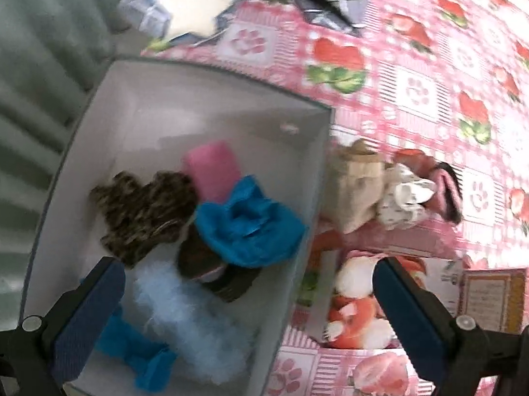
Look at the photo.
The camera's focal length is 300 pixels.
[request] Which is true of the white box seen at <149, 111> compared with the blue cloth seen at <251, 230>: it is farther from the camera, or it is closer to the camera?
[reply] farther
[request] Based on the image, is the blue cloth seen at <251, 230> less than 10 centimeters across? True or false?
[reply] true
[request] Which way must the beige pouch seen at <356, 169> move to reach the white box seen at <149, 111>, left or right?
[reply] left
[request] Direction check: does moving the blue cloth seen at <251, 230> to the beige pouch seen at <356, 169> mean going left or right in the image?
[reply] right
[request] In the image, is the white box seen at <149, 111> down or up with respect to the blue cloth seen at <251, 230>?
[reply] up
[request] Tell me if the beige pouch seen at <356, 169> is up or down from the blue cloth seen at <251, 230> in this photo.
[reply] up
